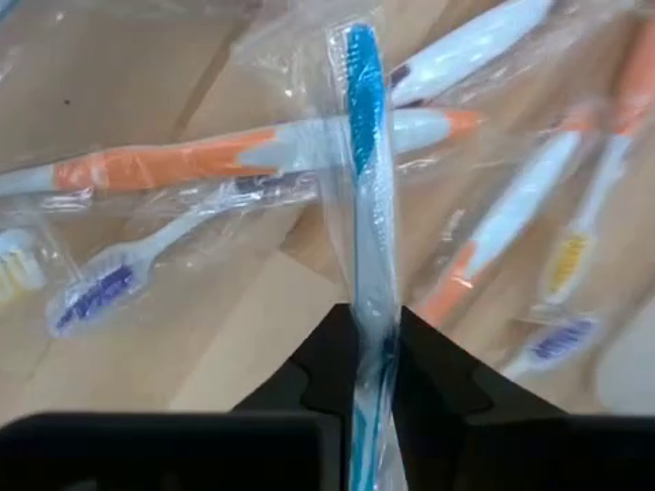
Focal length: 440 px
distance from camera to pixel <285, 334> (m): 0.158
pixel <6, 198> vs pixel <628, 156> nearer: pixel <6, 198>
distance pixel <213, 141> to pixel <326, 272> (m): 0.057
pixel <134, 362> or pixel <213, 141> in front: pixel <213, 141>
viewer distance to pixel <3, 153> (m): 0.117
